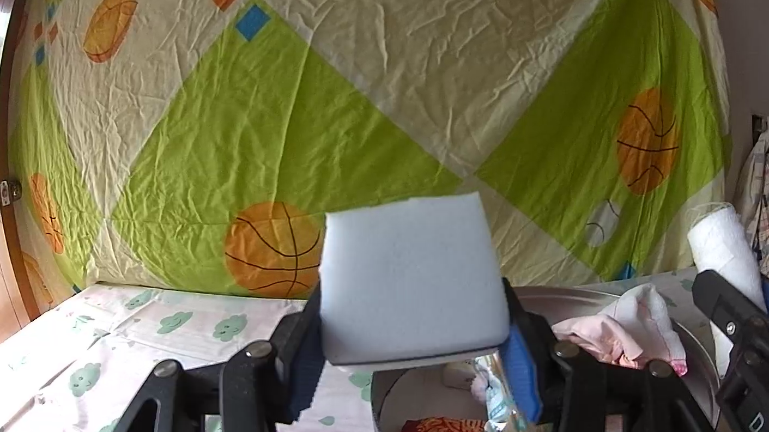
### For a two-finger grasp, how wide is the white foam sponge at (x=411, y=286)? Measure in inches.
2.2 inches.

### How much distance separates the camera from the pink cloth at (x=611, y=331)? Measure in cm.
19.9 centimeters.

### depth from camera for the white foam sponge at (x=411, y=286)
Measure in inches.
3.9 inches.

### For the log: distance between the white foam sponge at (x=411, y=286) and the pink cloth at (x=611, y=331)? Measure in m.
0.189 meters.

